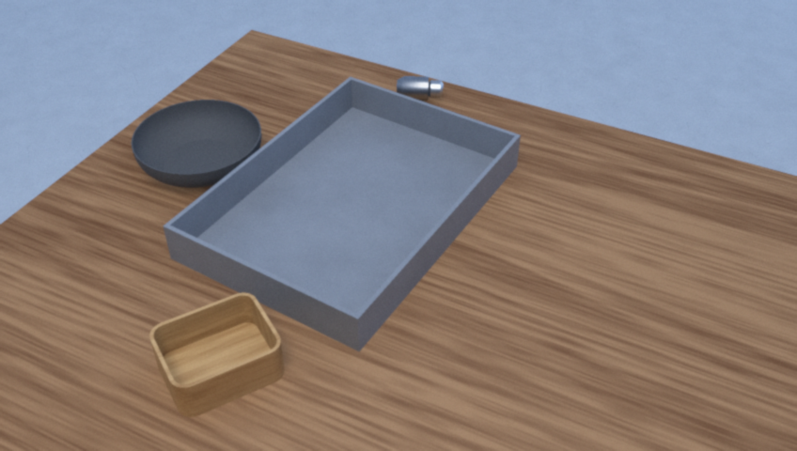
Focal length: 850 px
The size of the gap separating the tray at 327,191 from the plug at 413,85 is 3.0 centimeters.
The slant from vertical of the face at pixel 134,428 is 90°.
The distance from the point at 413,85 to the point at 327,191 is 15.7 centimeters.
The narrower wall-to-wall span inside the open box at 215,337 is 5.5 centimeters.
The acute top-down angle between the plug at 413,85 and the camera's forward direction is 87°.
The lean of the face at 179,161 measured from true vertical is 90°.
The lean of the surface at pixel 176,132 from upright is 50°.
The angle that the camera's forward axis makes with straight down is 48°.
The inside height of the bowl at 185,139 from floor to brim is 2.9 centimeters.
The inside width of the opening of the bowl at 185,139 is 10.7 centimeters.
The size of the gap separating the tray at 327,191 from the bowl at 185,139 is 0.5 centimeters.
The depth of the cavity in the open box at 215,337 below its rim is 2.8 centimeters.
